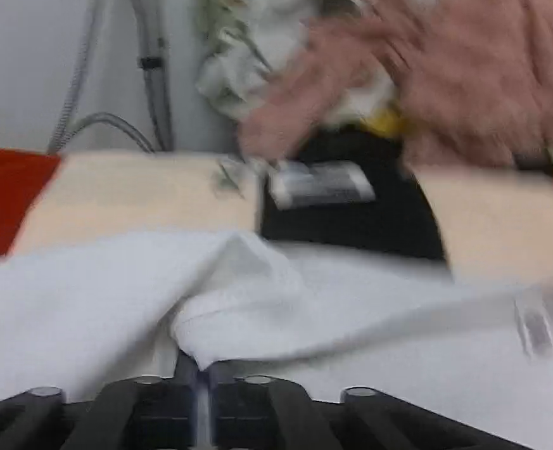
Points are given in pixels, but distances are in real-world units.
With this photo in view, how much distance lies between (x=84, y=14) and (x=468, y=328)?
1317 millimetres

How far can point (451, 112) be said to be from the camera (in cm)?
67.4

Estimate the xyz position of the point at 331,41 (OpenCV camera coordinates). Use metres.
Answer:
(0.104, -0.320, 0.787)

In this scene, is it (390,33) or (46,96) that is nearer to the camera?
(390,33)

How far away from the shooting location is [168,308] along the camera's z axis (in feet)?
0.483

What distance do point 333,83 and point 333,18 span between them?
12.9cm

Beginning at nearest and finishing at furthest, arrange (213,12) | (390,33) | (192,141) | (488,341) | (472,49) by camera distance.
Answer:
(488,341)
(472,49)
(390,33)
(213,12)
(192,141)

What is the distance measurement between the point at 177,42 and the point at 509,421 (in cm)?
118.5

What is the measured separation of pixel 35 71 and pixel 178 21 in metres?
0.484

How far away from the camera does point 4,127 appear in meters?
1.310

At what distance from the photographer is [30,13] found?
3.754ft

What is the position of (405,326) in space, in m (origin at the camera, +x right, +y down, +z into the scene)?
(0.047, 0.036, 0.165)

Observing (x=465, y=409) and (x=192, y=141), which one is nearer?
(x=465, y=409)

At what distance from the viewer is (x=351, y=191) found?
25.7 cm

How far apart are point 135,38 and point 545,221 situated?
1.090 m

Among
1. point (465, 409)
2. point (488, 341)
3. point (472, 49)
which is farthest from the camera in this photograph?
point (472, 49)

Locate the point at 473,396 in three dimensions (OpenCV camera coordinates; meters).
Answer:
(0.072, 0.059, 0.150)

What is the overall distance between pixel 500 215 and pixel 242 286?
0.534 ft

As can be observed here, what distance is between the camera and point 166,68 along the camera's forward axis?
1069 millimetres

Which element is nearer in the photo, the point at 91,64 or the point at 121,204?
the point at 121,204

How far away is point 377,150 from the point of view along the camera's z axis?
2.569 feet

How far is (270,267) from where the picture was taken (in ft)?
0.541

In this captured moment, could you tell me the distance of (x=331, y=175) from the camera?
0.899 ft
